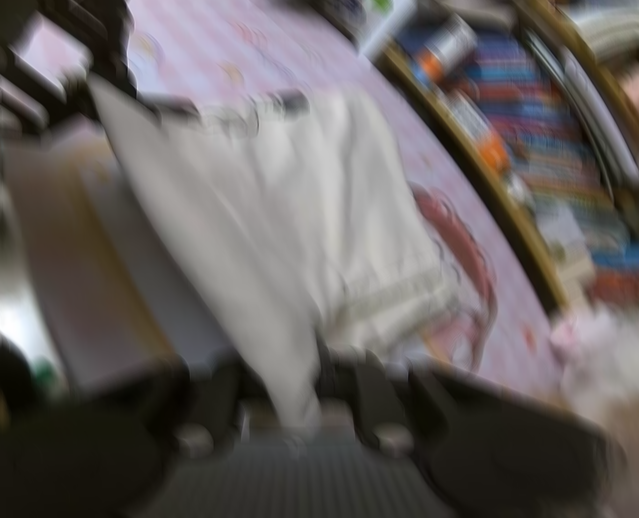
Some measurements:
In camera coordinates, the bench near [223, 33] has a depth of 375 millimeters.
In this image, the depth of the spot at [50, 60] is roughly 215 millimeters.
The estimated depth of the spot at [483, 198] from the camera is 556 millimeters.
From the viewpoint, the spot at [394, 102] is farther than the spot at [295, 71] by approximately 114 millimeters.
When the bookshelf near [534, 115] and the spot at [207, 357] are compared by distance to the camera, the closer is the spot at [207, 357].
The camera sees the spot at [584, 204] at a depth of 465 millimeters.
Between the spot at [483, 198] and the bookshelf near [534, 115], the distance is 185 millimeters.
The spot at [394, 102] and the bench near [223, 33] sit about 296 millimeters from each other.
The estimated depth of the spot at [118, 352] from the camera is 171 millimeters.
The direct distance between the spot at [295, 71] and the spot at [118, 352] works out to 400 millimeters.
